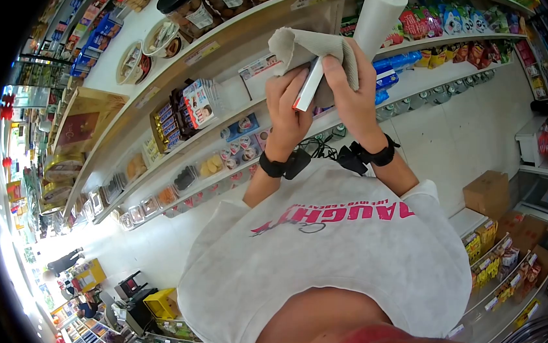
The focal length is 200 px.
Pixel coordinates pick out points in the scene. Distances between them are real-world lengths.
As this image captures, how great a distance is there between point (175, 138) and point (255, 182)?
21.66 inches

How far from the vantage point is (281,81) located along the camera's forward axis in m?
0.237

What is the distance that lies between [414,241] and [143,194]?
73.27 inches

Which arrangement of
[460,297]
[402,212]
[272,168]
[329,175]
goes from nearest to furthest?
[460,297] → [402,212] → [272,168] → [329,175]

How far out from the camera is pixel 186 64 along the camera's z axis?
461mm

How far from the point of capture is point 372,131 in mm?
237

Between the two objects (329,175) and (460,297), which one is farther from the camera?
(329,175)

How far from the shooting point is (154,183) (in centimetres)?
138.1

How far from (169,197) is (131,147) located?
51.1cm

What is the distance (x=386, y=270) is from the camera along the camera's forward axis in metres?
0.180

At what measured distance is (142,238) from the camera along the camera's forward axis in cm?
209.7

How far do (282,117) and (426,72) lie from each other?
1297 mm

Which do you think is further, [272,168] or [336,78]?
[272,168]

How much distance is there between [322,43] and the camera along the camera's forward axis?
0.553 ft

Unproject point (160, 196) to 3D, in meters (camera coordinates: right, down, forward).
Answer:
(-0.837, 0.171, 1.281)

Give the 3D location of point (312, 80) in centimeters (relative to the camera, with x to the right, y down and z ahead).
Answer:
(4.1, -10.1, 20.3)

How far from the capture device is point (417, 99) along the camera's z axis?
3.891 ft

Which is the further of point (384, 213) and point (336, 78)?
point (384, 213)

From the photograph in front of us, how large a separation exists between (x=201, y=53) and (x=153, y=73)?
17.5cm

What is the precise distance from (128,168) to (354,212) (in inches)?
41.64

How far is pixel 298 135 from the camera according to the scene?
0.306m

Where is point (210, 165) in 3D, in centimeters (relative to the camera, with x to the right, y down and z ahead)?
(-37.9, -3.5, 115.1)

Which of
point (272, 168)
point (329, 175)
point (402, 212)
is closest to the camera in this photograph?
point (402, 212)
